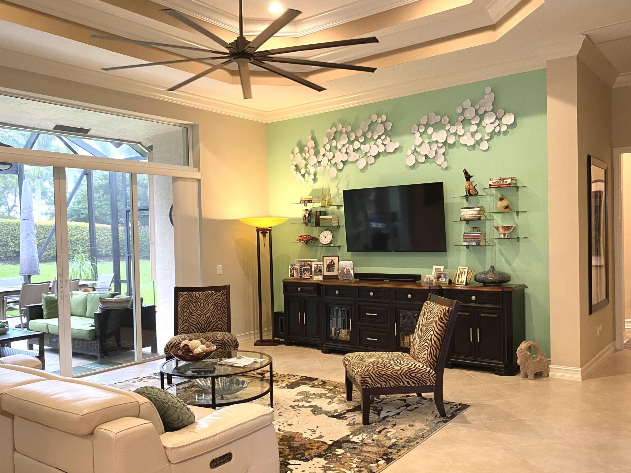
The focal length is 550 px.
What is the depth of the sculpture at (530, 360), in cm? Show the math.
Edges: (532, 341), (532, 379)
Physical size ≈ 39.3 cm
Size in the image = 379 − 341 = 38 px
Depth = focal length × physical size / size in the image = 550 × 39.3 / 38 = 568.8 cm
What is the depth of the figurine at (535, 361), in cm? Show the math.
Edges: (531, 340), (531, 379)
Physical size ≈ 39.4 cm
Size in the image = 379 − 340 = 39 px
Depth = focal length × physical size / size in the image = 550 × 39.4 / 39 = 555.6 cm
